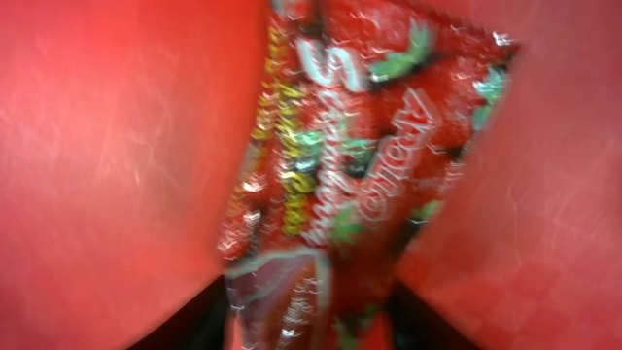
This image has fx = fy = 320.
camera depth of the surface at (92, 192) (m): 0.091
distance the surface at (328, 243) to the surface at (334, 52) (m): 0.048
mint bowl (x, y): can't see any mint bowl
